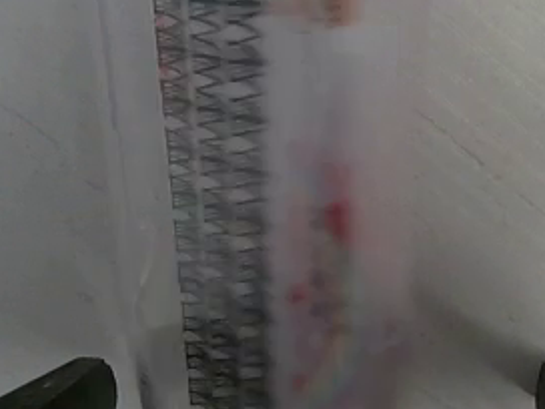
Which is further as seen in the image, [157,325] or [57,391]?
[157,325]

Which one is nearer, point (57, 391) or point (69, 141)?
point (57, 391)

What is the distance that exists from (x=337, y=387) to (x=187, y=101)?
0.194ft

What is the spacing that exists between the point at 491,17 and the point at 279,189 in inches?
1.75

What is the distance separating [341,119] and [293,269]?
0.028m

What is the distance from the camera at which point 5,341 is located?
6.42 inches

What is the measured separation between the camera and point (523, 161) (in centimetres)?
13.2

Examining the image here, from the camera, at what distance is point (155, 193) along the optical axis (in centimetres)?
14.6

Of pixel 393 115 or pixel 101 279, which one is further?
pixel 101 279

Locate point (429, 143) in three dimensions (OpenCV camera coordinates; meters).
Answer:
(0.027, -0.010, 0.134)

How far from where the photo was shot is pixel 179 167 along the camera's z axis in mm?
142

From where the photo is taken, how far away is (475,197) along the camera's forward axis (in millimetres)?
136

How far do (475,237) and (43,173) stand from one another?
3.12 inches

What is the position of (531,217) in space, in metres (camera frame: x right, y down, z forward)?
(0.046, 0.002, 0.135)

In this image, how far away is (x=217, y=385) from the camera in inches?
6.07

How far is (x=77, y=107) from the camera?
144mm

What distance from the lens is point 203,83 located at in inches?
5.30

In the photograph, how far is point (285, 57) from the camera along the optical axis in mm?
129

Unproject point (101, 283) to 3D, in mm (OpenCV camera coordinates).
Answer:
(-33, 15, 155)

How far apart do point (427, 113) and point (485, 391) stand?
5.6 centimetres

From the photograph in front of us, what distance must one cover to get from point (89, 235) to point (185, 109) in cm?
3.3
